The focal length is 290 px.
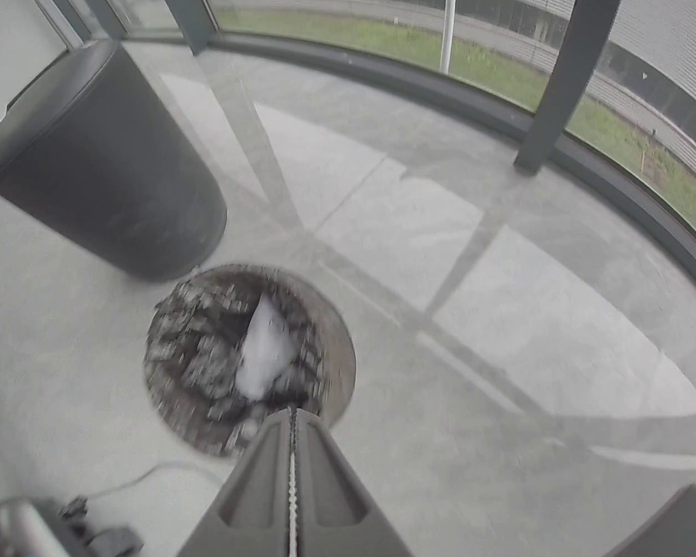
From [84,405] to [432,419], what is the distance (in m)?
0.792

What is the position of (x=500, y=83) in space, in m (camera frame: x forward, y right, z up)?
(0.649, 0.432, 0.504)

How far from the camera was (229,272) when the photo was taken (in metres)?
0.336

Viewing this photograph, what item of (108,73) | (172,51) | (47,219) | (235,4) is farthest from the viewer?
(172,51)

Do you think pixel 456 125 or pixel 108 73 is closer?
pixel 108 73

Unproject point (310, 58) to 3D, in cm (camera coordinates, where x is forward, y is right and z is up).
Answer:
(85.5, -10.3, 78.1)

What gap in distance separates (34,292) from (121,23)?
94.58 inches

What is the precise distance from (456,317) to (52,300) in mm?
1117

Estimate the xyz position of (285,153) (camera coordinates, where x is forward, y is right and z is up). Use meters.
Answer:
(0.723, -0.162, 0.338)

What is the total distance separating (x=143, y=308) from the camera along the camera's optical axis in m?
0.581

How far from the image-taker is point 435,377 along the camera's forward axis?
0.507m

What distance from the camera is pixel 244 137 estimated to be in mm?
764

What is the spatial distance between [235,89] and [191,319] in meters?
0.946

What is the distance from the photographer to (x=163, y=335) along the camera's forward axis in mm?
317

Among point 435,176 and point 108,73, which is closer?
point 108,73

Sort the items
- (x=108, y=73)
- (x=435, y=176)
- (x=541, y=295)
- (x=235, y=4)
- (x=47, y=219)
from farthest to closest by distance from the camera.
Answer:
(x=235, y=4) > (x=435, y=176) > (x=541, y=295) > (x=47, y=219) > (x=108, y=73)

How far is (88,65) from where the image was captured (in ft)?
0.745

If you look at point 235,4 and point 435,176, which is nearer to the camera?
point 435,176

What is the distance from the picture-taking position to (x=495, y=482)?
43.4 cm

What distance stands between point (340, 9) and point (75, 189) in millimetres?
920

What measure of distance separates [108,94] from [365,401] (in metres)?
0.625

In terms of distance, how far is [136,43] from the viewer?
1.373m

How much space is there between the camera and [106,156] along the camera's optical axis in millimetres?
282
